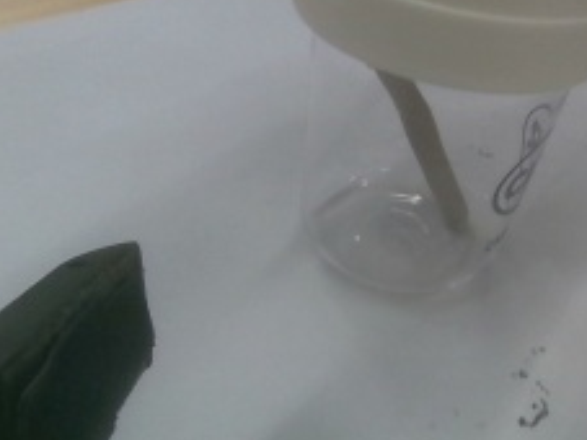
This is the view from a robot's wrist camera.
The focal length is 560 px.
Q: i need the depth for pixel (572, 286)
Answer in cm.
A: 19.3 centimeters.
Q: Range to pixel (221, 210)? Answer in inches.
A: 8.3 inches.
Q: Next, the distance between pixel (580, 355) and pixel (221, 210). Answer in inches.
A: 5.2 inches.
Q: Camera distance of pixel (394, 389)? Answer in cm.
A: 15.9 centimeters.
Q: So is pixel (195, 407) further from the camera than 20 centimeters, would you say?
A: No.
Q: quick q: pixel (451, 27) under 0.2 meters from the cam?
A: Yes.
